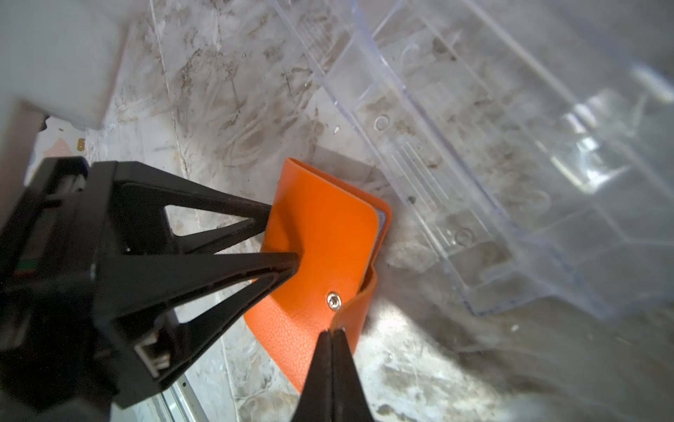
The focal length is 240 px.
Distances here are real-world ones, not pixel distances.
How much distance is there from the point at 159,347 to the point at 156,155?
0.23m

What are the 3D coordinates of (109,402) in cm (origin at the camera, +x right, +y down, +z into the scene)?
(-8.1, 6.5, 8.5)

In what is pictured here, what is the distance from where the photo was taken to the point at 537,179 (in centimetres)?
8.6

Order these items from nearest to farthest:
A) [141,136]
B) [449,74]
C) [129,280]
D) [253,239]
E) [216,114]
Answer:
[129,280] → [449,74] → [253,239] → [216,114] → [141,136]

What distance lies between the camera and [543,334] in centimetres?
8.6

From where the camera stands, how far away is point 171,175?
0.12 m

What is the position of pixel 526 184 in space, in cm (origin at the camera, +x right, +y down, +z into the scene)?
(7.2, -0.8, 8.8)

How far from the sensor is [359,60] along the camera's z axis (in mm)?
123

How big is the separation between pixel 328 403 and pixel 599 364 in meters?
0.09

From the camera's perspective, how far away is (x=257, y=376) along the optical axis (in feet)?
0.58

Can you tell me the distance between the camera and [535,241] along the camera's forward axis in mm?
87

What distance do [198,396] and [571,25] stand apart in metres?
0.34

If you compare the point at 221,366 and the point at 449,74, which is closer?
the point at 449,74

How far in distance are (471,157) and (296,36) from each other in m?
0.12

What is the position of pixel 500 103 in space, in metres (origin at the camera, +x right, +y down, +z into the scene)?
(0.065, -0.038, 0.091)

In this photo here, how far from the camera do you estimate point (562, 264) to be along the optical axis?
0.272 ft

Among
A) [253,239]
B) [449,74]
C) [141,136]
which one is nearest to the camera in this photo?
[449,74]

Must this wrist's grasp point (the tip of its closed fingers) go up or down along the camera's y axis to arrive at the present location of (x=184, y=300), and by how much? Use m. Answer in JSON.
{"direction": "up", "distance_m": 0.019}

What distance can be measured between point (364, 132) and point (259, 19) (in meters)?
0.12

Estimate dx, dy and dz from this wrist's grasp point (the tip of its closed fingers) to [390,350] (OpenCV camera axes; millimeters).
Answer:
(30, 16, 24)

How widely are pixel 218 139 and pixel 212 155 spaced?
14 millimetres

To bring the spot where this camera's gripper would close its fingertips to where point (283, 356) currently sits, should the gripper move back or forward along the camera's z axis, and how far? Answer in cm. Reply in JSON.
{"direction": "forward", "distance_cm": 4.2}

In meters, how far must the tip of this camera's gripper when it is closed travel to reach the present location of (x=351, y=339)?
0.02

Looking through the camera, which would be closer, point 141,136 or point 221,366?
point 221,366

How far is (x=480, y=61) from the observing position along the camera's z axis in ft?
0.31

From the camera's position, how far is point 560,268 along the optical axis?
3.27 inches

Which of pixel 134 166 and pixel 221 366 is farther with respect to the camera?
pixel 221 366
